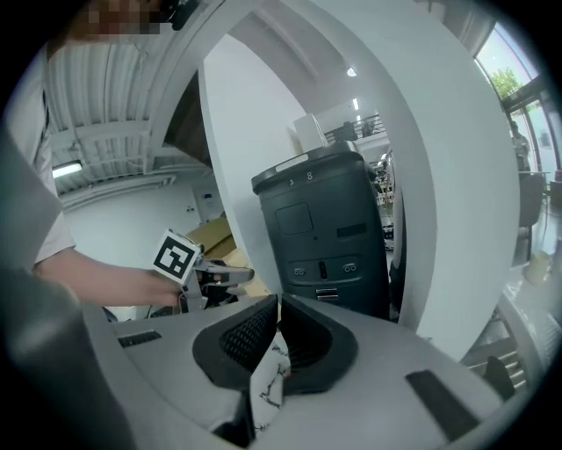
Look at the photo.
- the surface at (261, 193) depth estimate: 64 cm
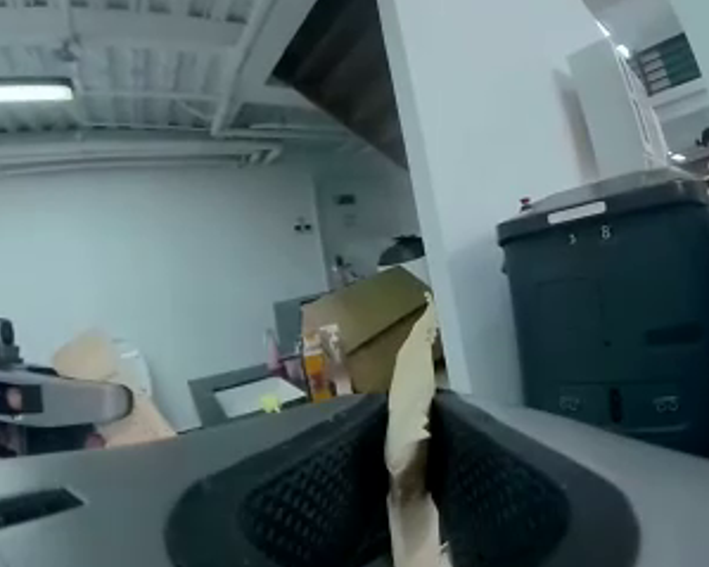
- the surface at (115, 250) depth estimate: 306 cm
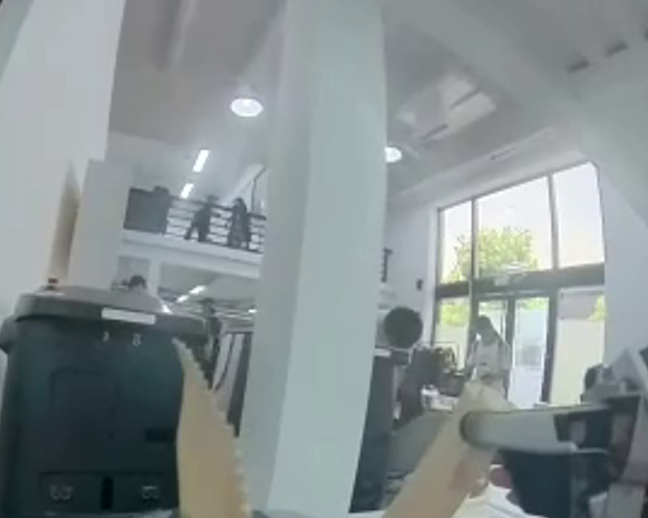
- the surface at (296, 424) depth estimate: 70 cm
